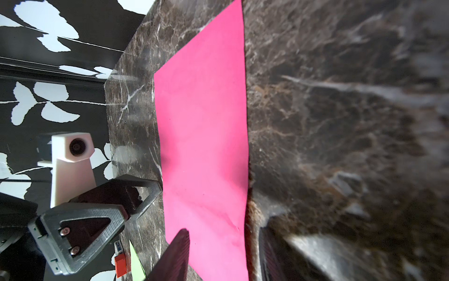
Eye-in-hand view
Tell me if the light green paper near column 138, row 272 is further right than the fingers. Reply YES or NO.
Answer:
NO
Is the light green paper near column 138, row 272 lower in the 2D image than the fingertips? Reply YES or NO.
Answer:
YES
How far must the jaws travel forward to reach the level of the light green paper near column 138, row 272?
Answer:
about 5.9 in
